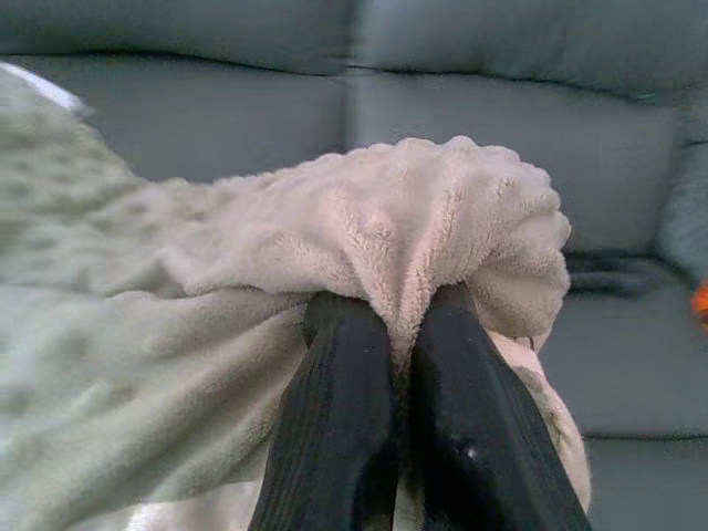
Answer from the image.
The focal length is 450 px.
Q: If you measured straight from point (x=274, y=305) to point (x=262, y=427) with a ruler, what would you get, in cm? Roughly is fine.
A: 3
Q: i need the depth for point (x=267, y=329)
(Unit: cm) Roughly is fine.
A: 10
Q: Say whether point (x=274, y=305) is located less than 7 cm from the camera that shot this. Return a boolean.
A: false
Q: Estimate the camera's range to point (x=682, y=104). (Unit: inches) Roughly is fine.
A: 31
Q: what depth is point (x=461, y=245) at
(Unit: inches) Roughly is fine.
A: 4
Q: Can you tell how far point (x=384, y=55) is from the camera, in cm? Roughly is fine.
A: 65
